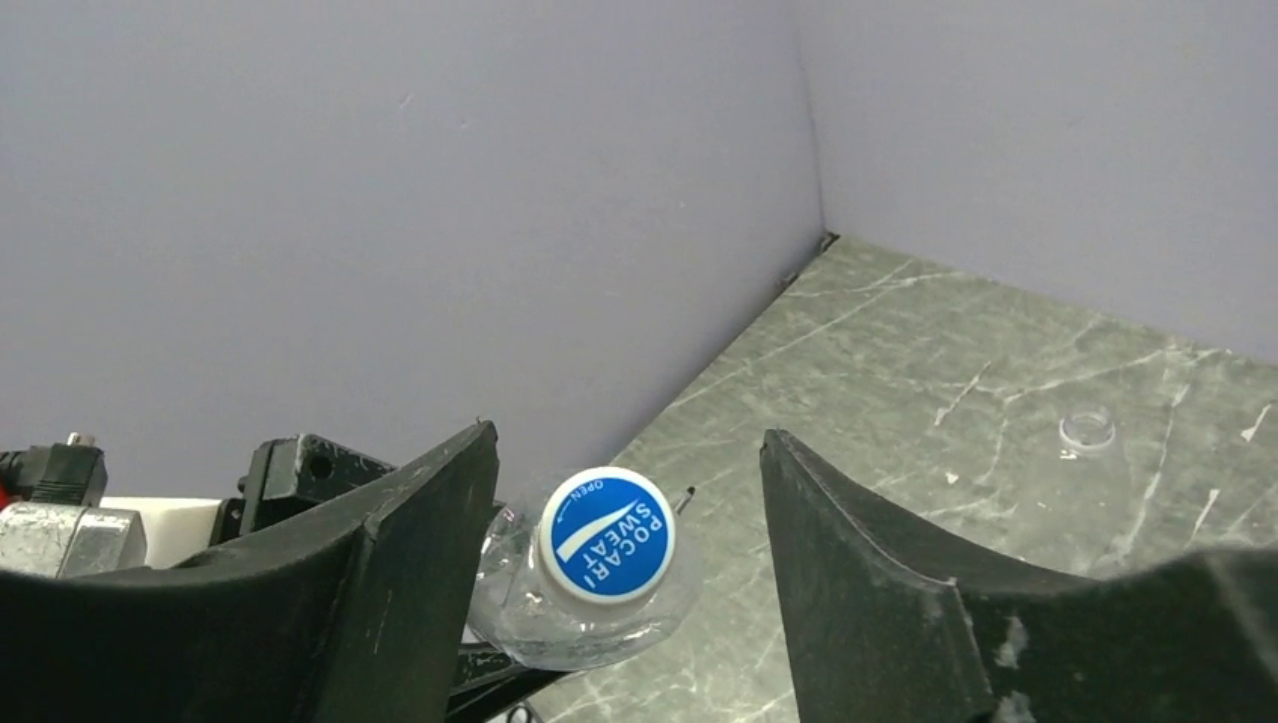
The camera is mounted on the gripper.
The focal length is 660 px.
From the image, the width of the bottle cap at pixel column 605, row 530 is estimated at 0.03 m.
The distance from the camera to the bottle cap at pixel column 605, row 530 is 0.14 m.
